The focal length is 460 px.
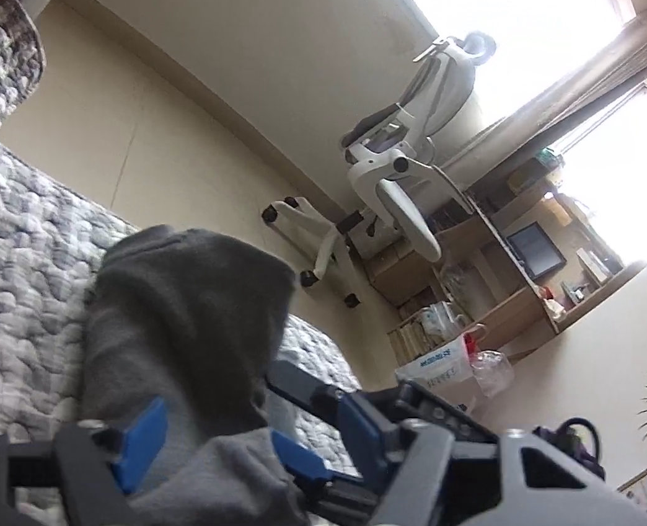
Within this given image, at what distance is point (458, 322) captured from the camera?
2045mm

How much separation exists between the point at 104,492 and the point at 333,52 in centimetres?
221.0

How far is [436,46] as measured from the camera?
1574mm

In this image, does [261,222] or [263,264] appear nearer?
[263,264]

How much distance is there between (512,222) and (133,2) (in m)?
2.238

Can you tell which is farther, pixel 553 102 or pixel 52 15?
pixel 553 102

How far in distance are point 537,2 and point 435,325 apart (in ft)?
5.862

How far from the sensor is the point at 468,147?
2275 mm

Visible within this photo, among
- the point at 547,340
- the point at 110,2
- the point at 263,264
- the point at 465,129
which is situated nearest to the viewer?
the point at 263,264

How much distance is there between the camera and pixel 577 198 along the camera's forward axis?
2308mm

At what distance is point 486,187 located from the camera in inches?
97.89

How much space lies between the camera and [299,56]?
78.60 inches

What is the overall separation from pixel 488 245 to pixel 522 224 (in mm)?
302

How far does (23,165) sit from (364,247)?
208.2 centimetres

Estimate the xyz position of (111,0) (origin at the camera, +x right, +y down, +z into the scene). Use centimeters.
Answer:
(-84.9, -114.8, 159.7)

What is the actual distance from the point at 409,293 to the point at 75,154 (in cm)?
183.1

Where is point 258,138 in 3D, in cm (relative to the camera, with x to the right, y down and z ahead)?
(-30.5, -61.0, 218.9)

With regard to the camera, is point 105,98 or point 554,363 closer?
point 105,98

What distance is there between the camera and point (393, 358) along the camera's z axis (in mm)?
2065

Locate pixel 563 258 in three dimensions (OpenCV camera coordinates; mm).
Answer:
(1245, -39, 2163)

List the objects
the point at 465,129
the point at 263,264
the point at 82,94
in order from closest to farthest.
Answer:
the point at 263,264, the point at 82,94, the point at 465,129

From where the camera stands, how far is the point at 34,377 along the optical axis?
7.63 inches

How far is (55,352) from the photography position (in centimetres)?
21.4
